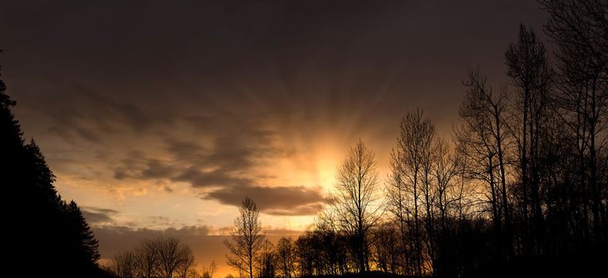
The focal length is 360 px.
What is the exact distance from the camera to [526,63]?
1054 inches

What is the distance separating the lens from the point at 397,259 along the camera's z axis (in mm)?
71467

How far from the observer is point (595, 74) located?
15.2 meters

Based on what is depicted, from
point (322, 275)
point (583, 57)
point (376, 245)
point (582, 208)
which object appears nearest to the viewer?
point (583, 57)

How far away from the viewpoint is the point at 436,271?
3618 centimetres

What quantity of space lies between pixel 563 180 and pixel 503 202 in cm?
666

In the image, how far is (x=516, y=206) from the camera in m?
34.1

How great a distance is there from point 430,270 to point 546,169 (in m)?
16.4

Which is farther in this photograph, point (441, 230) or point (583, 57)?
point (441, 230)

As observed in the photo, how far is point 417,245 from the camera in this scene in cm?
3456

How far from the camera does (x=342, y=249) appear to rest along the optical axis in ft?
257

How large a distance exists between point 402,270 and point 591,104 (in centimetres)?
5255

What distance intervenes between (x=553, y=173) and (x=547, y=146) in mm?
2516

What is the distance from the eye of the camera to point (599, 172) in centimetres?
2942

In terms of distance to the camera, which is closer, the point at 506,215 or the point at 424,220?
the point at 506,215

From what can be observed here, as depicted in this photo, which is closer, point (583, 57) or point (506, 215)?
point (583, 57)

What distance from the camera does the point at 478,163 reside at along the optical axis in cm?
2949

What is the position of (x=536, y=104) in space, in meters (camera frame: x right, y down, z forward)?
(17.20, -2.51, 26.85)

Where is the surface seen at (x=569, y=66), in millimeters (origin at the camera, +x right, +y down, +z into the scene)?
(13324, -3650, 18189)

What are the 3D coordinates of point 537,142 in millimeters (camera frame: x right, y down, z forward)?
(16682, 232, 25952)

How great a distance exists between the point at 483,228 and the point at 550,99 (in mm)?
23068

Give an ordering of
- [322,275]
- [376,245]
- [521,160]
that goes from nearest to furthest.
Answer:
1. [521,160]
2. [322,275]
3. [376,245]

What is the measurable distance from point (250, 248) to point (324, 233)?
26911mm
